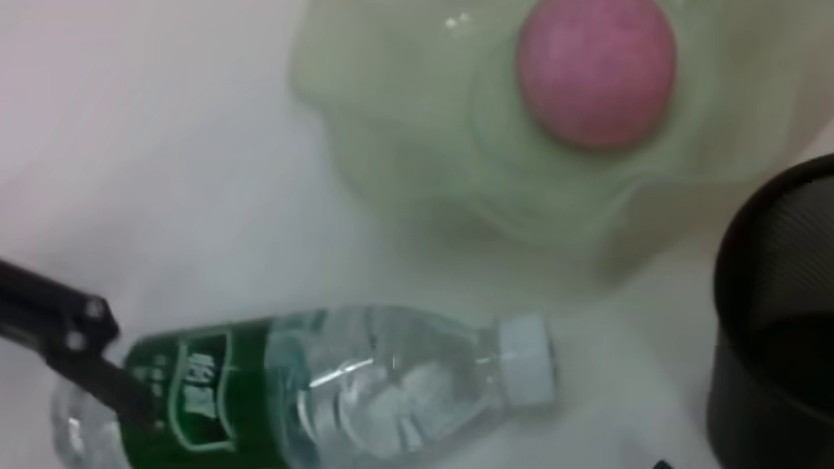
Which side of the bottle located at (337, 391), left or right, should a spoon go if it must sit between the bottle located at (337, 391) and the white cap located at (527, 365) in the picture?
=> Right.
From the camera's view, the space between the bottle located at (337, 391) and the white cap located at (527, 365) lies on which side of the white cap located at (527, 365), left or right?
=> Left.
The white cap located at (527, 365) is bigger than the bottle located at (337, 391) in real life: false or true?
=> False.
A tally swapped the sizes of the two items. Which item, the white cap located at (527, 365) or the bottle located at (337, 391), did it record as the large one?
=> The white cap.
